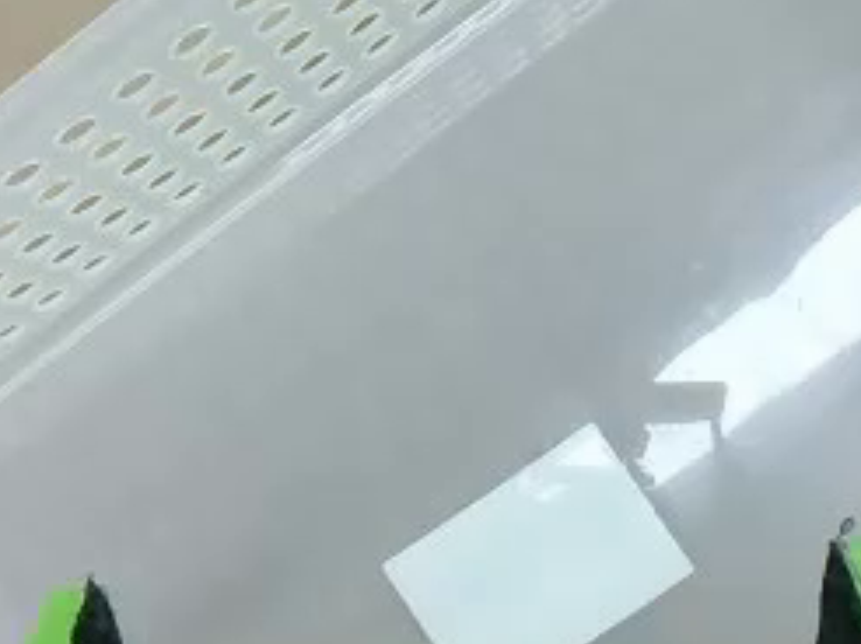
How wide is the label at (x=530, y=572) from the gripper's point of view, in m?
Approx. 0.035 metres
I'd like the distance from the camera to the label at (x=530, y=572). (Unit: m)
Approx. 0.237 metres
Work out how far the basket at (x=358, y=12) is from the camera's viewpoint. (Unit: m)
Approx. 0.227 metres
